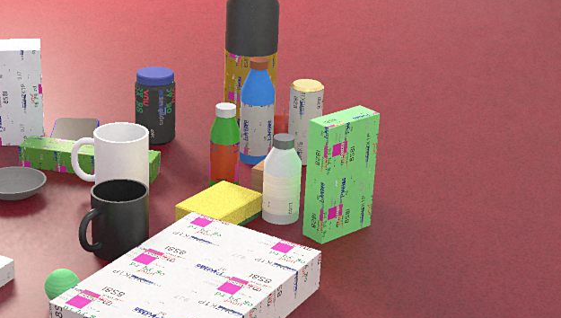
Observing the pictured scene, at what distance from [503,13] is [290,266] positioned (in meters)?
1.540

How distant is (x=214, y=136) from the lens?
160.4cm

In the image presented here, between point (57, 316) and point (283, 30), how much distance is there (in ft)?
4.425

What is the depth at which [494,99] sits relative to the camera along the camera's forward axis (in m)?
2.081

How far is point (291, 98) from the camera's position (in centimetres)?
170.5

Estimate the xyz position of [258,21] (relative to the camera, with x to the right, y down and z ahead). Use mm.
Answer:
(-35, -222, 1730)

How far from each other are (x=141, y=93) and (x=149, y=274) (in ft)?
1.763

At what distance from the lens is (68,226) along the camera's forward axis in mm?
1506

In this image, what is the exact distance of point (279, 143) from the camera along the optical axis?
4.948 feet

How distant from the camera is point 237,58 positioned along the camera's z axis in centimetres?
175.9

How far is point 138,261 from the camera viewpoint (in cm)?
131.1

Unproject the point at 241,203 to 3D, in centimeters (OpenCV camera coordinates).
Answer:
(-5.5, 6.3, 152.2)

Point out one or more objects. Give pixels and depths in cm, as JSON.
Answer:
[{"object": "box", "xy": [185, 301], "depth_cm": 123.0}, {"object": "bottle", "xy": [257, 113], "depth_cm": 170.2}, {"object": "bowl", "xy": [13, 182], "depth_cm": 162.0}]

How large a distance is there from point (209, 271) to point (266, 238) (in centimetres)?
11.5

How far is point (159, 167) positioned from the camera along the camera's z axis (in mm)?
1682
